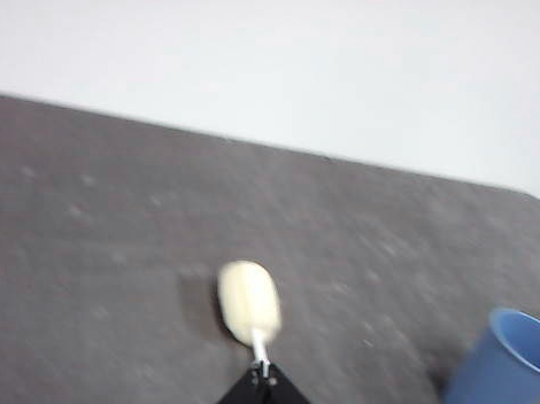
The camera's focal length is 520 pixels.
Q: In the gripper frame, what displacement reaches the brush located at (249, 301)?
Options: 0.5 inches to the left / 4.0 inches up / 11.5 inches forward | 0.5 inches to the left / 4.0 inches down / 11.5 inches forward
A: 0.5 inches to the left / 4.0 inches down / 11.5 inches forward
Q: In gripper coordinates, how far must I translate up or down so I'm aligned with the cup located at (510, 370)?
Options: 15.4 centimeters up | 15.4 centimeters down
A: 15.4 centimeters down
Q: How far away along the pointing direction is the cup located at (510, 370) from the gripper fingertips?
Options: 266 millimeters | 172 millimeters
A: 266 millimeters
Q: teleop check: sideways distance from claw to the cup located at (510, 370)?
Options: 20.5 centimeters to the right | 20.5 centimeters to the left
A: 20.5 centimeters to the right
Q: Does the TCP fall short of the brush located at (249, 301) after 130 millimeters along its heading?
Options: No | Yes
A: Yes
